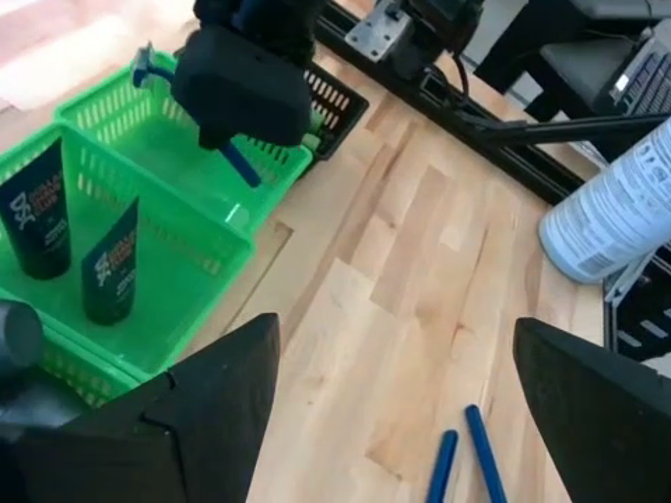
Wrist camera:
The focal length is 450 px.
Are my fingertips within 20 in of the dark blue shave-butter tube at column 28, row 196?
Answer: Yes.
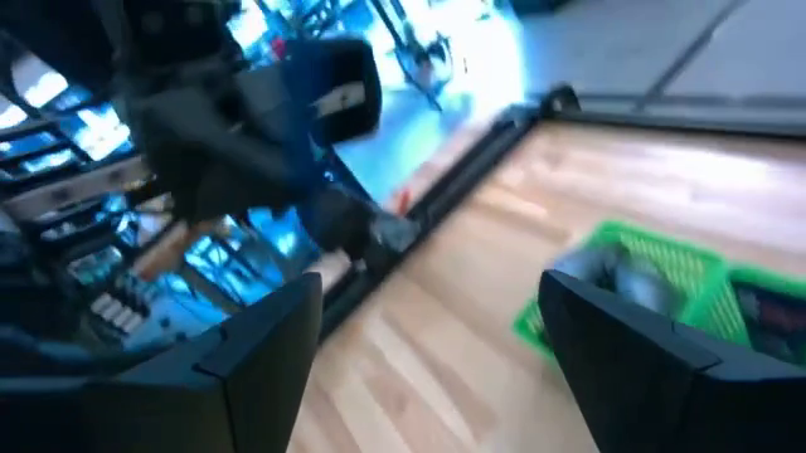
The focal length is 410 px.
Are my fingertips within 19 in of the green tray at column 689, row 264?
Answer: Yes.
